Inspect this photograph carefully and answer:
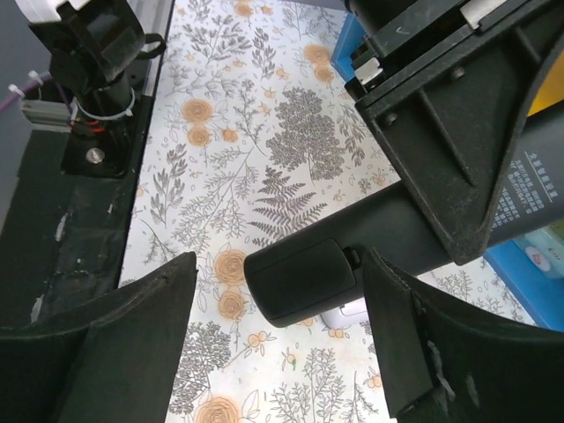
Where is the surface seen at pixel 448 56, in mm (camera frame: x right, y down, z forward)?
(62, -59, 128)

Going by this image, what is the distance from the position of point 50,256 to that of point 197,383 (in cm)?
19.6

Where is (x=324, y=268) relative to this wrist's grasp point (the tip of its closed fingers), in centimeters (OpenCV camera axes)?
(2.3, 0.8, 2.5)

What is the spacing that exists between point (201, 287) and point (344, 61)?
39.3 centimetres

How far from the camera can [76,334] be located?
0.064m

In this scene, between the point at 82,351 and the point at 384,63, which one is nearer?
the point at 82,351

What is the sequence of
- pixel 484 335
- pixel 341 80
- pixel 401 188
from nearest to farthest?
1. pixel 484 335
2. pixel 401 188
3. pixel 341 80

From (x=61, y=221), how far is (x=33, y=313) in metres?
0.095

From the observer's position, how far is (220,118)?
1.495ft

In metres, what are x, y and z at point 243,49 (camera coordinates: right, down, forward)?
(-0.058, -0.247, 0.515)

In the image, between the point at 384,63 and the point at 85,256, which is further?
the point at 85,256

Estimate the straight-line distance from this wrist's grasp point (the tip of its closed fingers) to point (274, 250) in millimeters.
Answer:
39

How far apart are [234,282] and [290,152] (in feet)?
0.604

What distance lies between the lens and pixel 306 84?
0.508 meters

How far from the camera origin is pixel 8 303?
1.065 ft

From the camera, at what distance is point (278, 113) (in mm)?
476

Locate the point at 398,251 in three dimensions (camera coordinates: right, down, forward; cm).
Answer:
(5.6, 1.7, 16.5)

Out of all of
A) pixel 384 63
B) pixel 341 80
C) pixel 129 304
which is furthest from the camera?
pixel 341 80

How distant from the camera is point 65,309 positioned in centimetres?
33.2

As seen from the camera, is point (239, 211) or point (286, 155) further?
point (286, 155)

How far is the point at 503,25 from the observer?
122 mm

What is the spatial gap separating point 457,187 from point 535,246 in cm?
35.2

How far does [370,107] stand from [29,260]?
36.6 cm

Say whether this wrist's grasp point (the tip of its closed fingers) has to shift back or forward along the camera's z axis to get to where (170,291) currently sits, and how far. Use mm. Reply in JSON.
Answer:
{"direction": "back", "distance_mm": 34}

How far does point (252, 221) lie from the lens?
40.3 centimetres

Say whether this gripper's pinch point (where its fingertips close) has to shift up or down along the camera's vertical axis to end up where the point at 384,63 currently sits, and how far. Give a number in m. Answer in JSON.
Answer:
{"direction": "up", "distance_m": 0.078}

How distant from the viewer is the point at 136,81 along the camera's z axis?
0.452 meters
